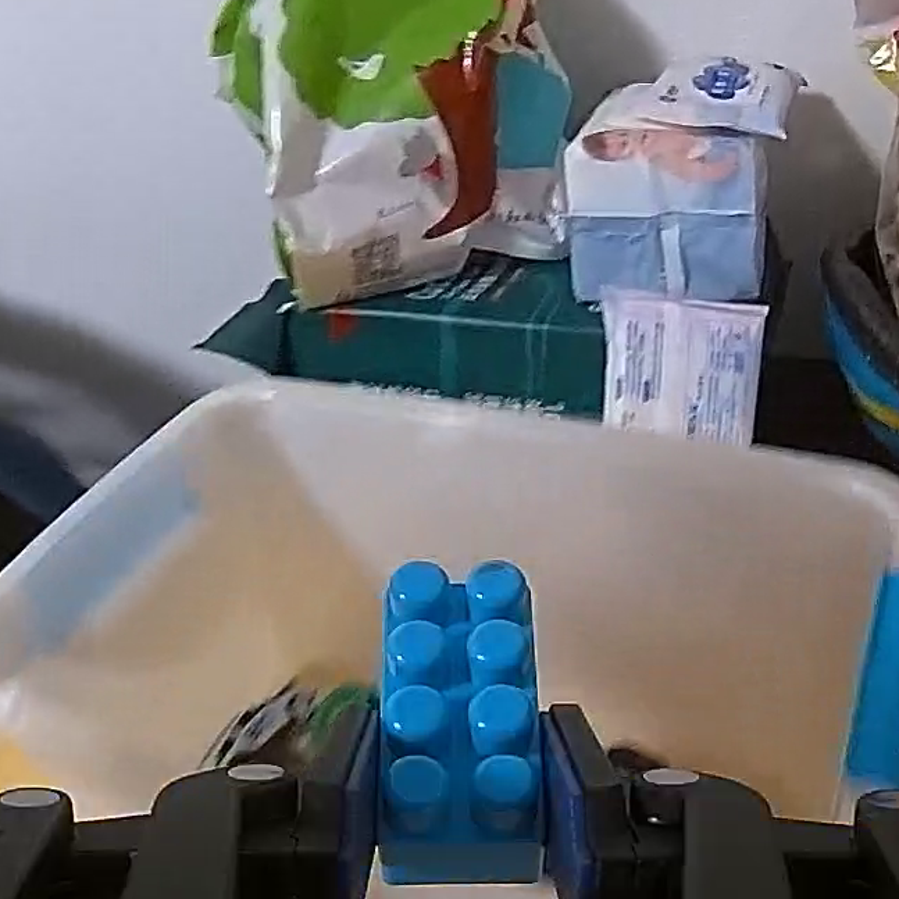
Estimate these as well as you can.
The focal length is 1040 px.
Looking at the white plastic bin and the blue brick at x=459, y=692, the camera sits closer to the blue brick.
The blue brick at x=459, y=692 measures 2.1 centimeters across.
